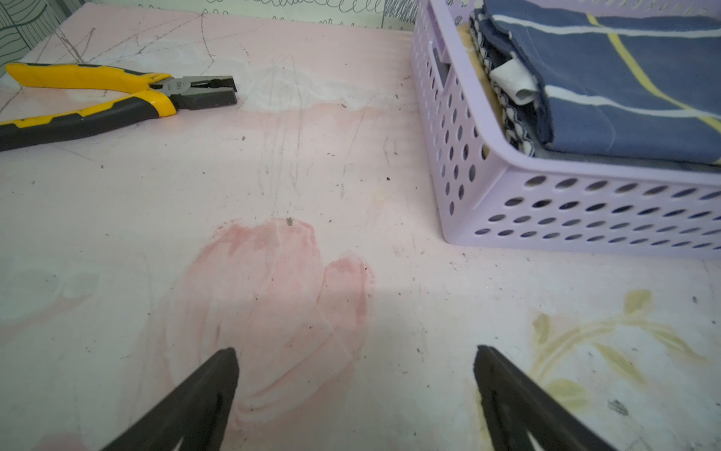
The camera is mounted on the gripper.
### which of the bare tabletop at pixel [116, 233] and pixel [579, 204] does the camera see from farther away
The bare tabletop at pixel [116, 233].

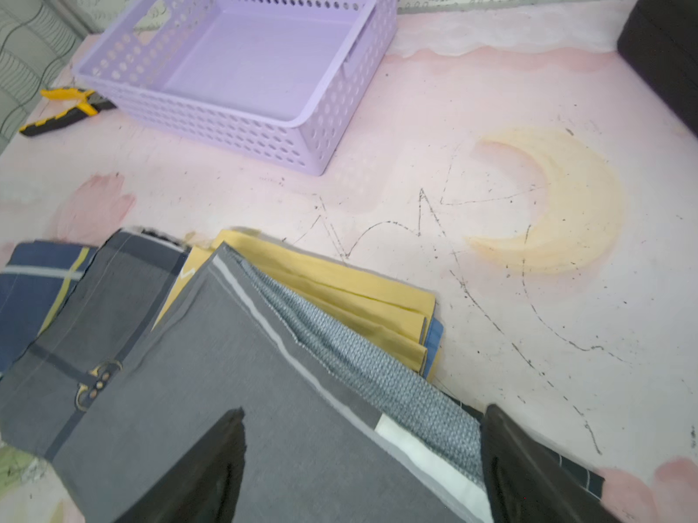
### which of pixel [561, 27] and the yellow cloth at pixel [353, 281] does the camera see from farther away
Pixel [561, 27].

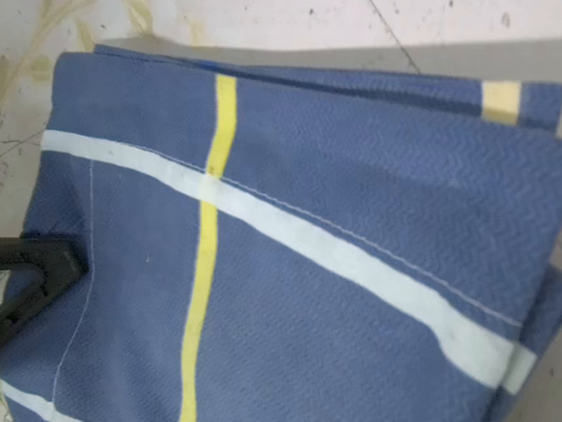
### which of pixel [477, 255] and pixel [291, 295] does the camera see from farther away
Pixel [291, 295].

